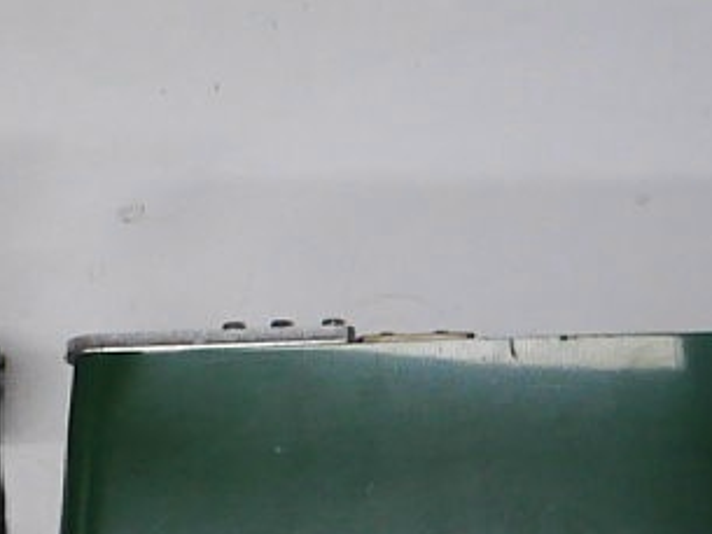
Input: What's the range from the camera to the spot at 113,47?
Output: Estimated at 425 millimetres.
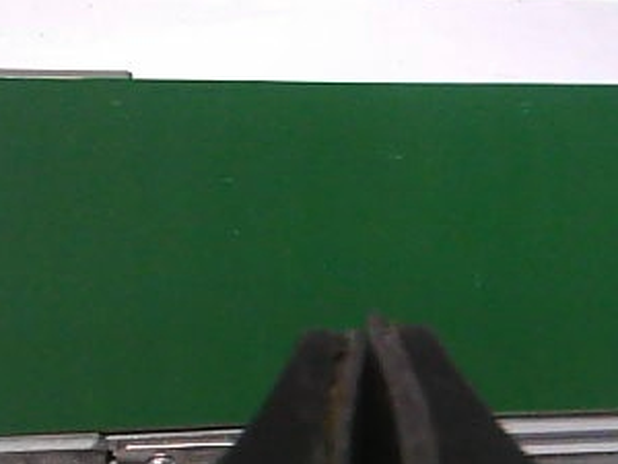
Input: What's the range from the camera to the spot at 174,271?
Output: Estimated at 330 millimetres.
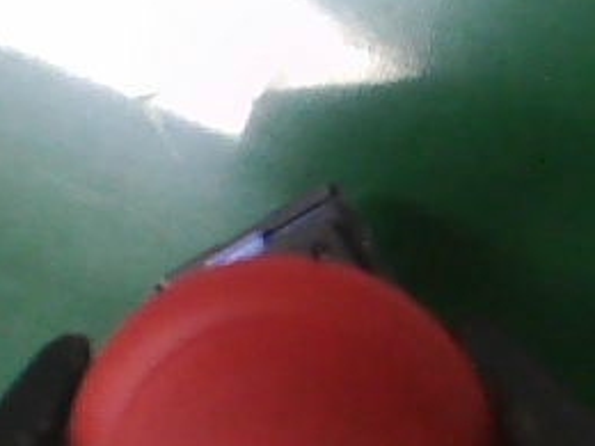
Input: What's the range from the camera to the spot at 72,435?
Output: Estimated at 93 millimetres.
